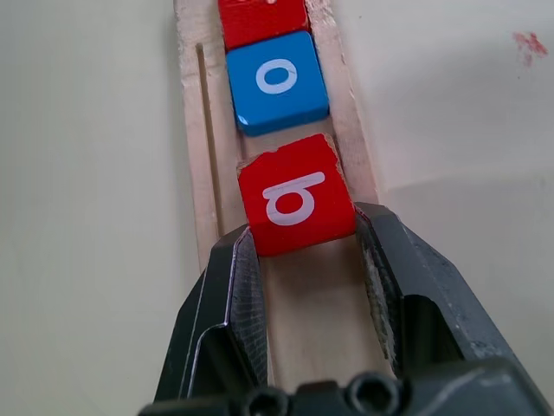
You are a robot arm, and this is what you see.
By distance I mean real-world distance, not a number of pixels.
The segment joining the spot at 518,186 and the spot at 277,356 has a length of 0.092 meters.
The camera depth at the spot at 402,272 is 0.065 meters.
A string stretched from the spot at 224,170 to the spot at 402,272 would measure 0.069 meters.
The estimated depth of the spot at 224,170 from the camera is 0.114 meters.
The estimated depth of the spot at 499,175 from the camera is 0.109 meters.
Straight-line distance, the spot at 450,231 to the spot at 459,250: 0.006 meters.
